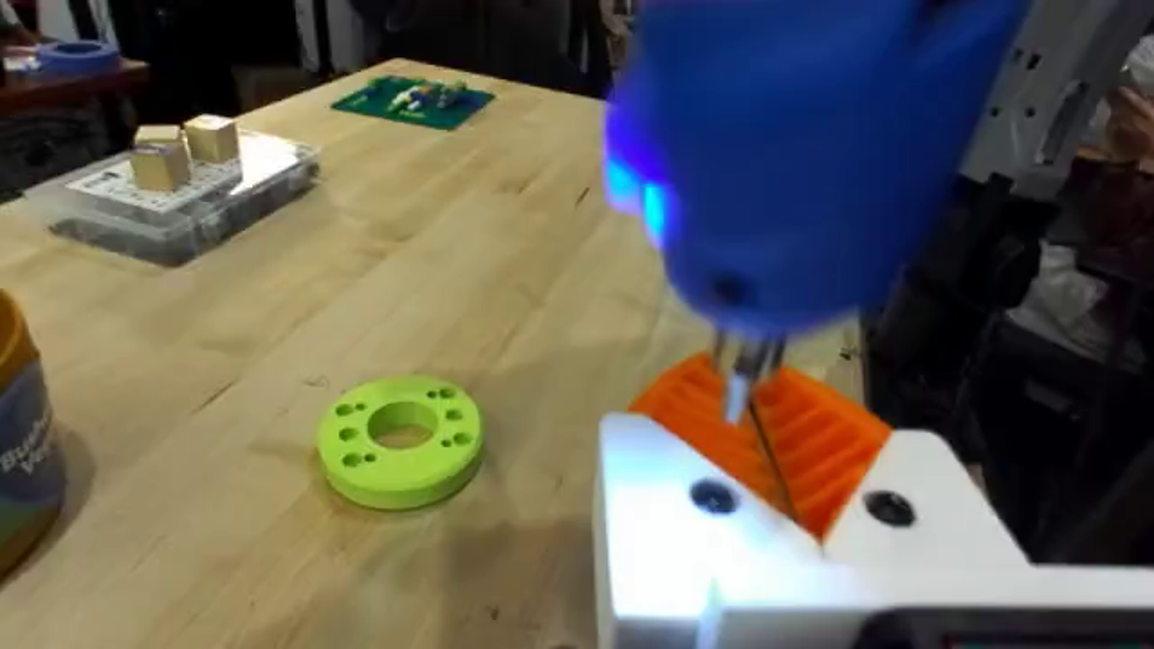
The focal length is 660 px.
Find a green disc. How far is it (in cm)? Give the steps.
Position in the image: (386, 476)
Opposite edges: (320, 454), (479, 432)
Size in pixels = √((479 − 320)² + (454 − 432)²) = 161 px
True size ≈ 8.6 cm
Distance = focal length × true size ÷ size in pixels = 660 × 8.6 ÷ 161 = 35.3 cm
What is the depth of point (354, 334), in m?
0.476
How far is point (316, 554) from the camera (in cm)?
32.7
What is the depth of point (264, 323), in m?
0.473
